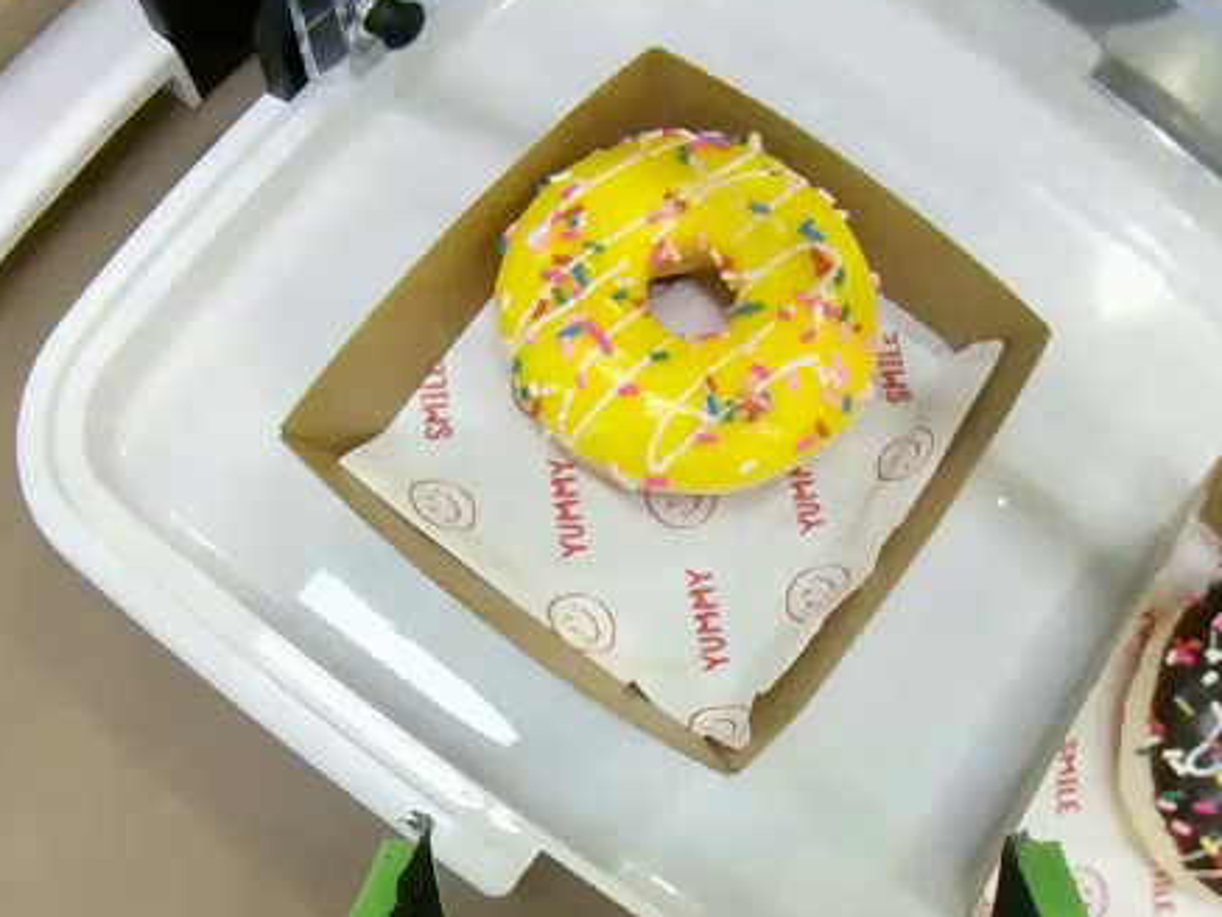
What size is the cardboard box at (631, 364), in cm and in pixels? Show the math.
Actual size ≈ 13.5 cm
Edge pixels: (450, 228), (905, 569)
Apparent size = √((905 - 450)² + (569 - 228)²) = 569 px
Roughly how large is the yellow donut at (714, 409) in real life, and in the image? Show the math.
Actual size ≈ 9.2 cm
Edge pixels: (499, 311), (876, 311)
Apparent size = 876 - 499 = 377 px
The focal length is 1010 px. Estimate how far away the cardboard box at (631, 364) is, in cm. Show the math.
Depth = focal length · actual size / apparent size = 1010 · 13.5 / 569 = 24.0 cm
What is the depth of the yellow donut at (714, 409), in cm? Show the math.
Depth = focal length · actual size / apparent size = 1010 · 9.2 / 377 = 24.6 cm
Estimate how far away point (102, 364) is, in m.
0.22
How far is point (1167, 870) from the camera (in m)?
0.25
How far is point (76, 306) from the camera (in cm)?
22.2
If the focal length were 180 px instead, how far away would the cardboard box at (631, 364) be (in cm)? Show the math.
Depth = focal length · actual size / apparent size = 180 · 13.5 / 569 = 4.3 cm
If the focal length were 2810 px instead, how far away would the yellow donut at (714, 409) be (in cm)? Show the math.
Depth = focal length · actual size / apparent size = 2810 · 9.2 / 377 = 68.6 cm
